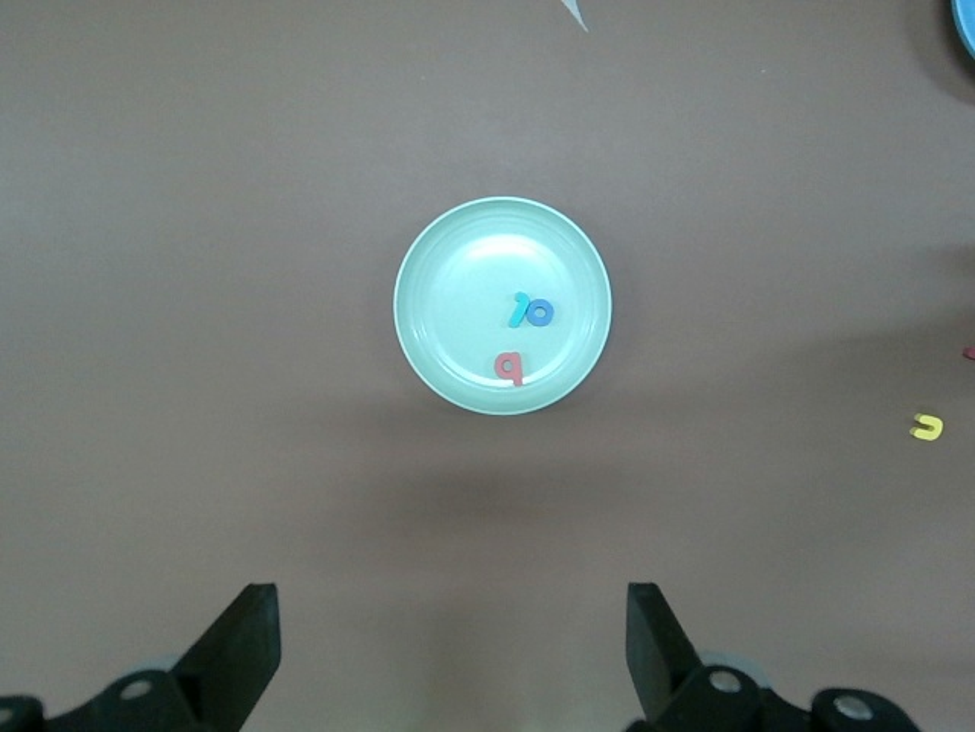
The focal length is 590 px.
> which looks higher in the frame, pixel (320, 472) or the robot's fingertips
pixel (320, 472)
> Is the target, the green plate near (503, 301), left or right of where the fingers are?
right
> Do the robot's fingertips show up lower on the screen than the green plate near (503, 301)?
yes
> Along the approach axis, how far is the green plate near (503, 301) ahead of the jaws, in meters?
about 0.400 meters
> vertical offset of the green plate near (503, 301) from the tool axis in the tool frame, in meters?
up by 0.094 meters
